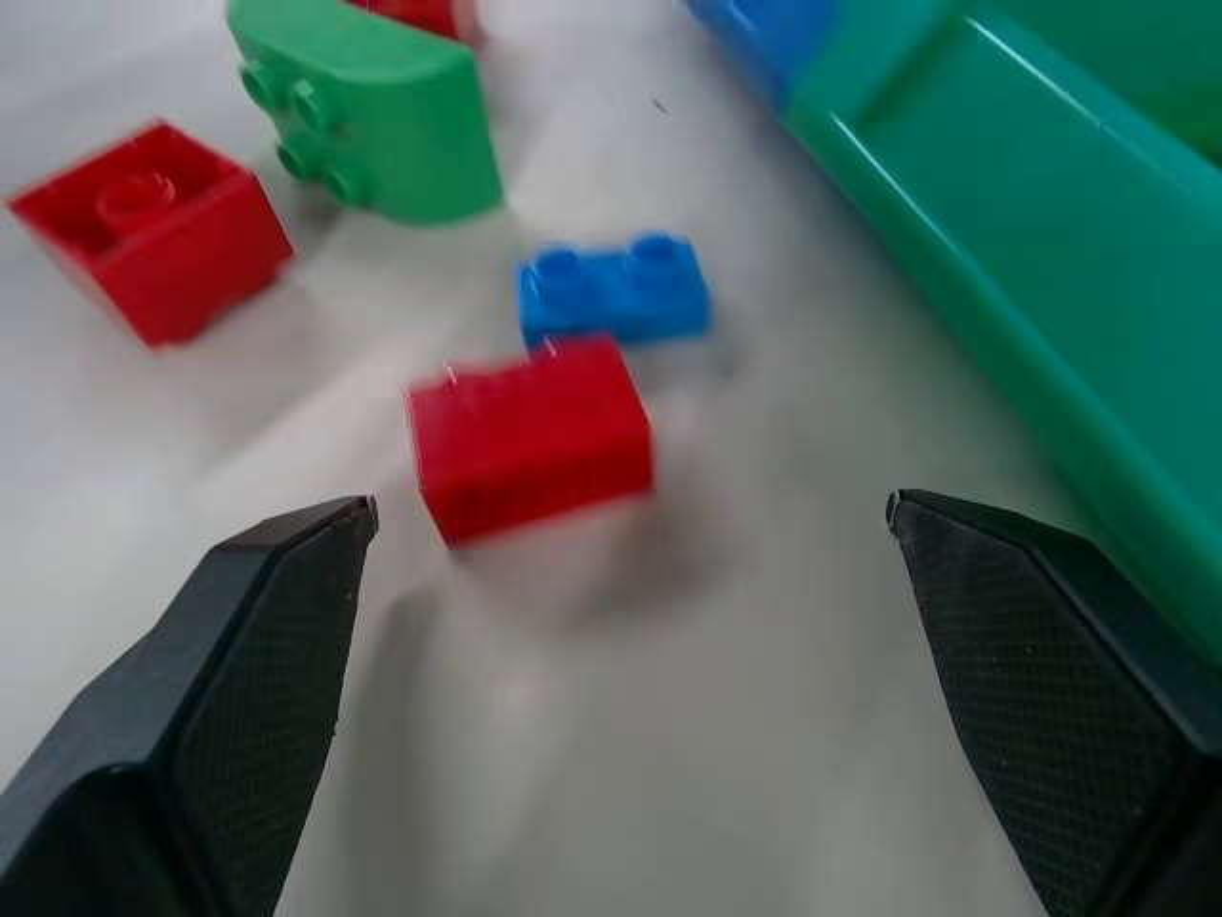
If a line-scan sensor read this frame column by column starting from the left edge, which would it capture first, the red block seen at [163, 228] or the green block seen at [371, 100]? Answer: the red block
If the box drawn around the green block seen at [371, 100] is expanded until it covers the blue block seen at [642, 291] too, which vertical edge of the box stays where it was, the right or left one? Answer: left
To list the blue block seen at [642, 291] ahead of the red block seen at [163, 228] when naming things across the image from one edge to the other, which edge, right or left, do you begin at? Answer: right
